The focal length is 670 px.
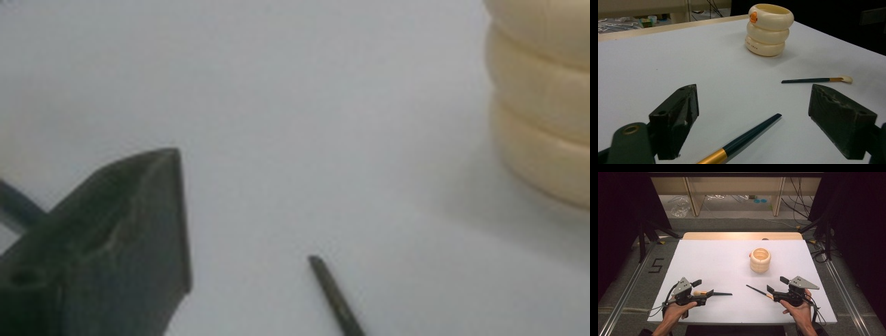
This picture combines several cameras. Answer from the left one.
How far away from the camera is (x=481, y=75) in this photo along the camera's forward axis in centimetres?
34.2

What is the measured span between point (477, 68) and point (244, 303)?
0.18 meters

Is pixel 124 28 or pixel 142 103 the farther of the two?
pixel 124 28

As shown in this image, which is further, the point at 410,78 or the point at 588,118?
the point at 410,78

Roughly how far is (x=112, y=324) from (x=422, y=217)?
21.0 centimetres

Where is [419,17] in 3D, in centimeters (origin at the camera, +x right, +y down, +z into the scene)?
(7.7, -9.3, 40.4)

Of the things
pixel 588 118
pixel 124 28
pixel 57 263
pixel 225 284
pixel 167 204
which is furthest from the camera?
pixel 124 28

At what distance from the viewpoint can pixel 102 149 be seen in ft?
1.20

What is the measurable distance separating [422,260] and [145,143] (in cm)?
17.1

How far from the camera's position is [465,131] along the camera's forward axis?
1.019 feet

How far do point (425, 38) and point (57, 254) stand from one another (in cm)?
33.9

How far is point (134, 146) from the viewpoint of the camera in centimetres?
36.1

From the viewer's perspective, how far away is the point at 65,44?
47.4cm

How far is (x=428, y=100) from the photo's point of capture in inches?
13.23

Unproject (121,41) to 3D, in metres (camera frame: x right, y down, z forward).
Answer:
(-0.114, -0.085, 0.461)

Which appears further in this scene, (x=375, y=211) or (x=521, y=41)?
(x=375, y=211)

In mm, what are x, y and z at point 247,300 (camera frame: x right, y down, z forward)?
(-17, 50, 261)

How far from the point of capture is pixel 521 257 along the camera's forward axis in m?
0.24

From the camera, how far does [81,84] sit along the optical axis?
424 millimetres

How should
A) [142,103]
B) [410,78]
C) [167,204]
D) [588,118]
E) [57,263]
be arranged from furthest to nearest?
[142,103] → [410,78] → [588,118] → [167,204] → [57,263]

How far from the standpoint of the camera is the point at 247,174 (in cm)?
32.2

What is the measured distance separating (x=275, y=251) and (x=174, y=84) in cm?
16.1

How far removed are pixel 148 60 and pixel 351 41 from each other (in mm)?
130
